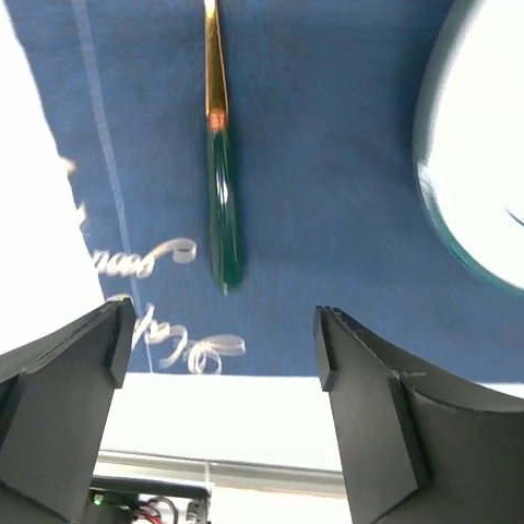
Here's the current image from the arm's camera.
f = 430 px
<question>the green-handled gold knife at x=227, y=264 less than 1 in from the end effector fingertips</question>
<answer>no</answer>
